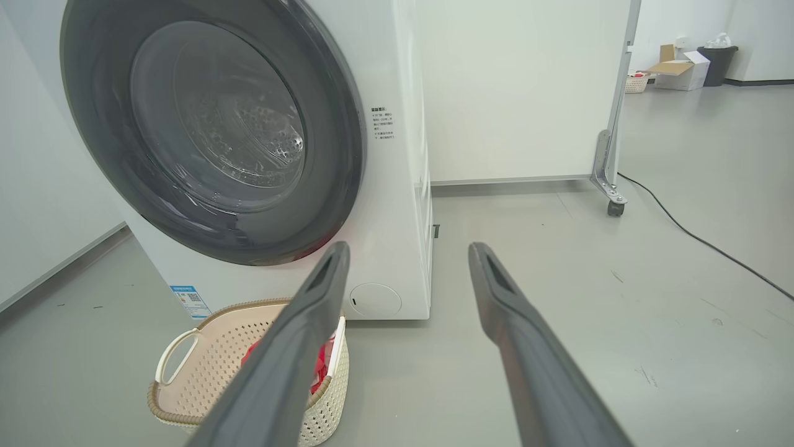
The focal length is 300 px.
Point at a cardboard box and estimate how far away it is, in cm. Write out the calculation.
Location: (682, 73)
Opposite edges: (656, 64), (705, 77)
Size in the image = √((705 - 656)² + (77 - 64)²) = 51 px
Real size ≈ 35.8 cm
Distance from the camera = focal length × real size / size in the image = 300 × 35.8 / 51 = 210.6 cm
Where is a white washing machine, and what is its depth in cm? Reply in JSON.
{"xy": [246, 98], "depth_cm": 47.3}
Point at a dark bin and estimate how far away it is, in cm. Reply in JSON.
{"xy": [718, 54], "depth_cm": 212.3}
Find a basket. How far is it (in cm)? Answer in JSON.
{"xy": [183, 396], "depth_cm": 48.8}
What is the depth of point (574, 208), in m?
1.02
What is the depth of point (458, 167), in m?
1.11
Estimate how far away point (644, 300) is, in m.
0.65
